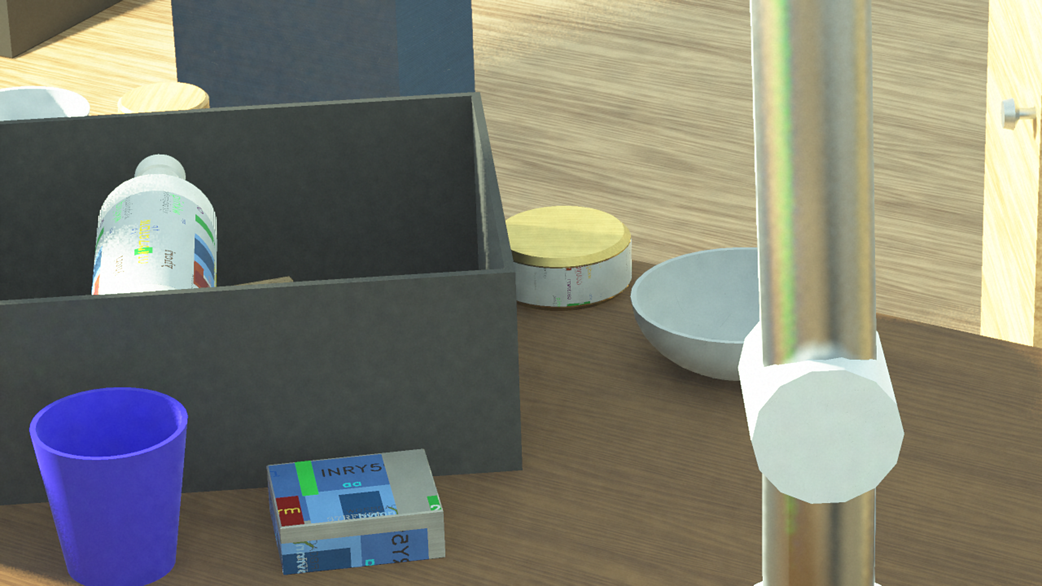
How far is the box seen at (355, 511) located from the can seen at (569, 257)? Use m. Just the number.
0.32
From the camera, how far is the spot at pixel (803, 131)? Use m. Just the number.
1.58
Is the can seen at (569, 257) farther from the camera than the cup seen at (114, 482), or is it the other way around?
can
How much distance separates the camera from the spot at pixel (1031, 49)? Use m. Just the number.
3.02
how far between the spot at pixel (512, 575) and the cup seen at (114, 482)
Use m. Just the number.
0.21
How far is the spot at pixel (45, 197) located from the spot at pixel (1031, 49)? Use m. Just the number.
1.17
The spot at pixel (45, 197) — depth? Use m. Just the number.
2.12
Estimate how far from the lens the box seen at (355, 511) is. Use m. Just the number.
1.84
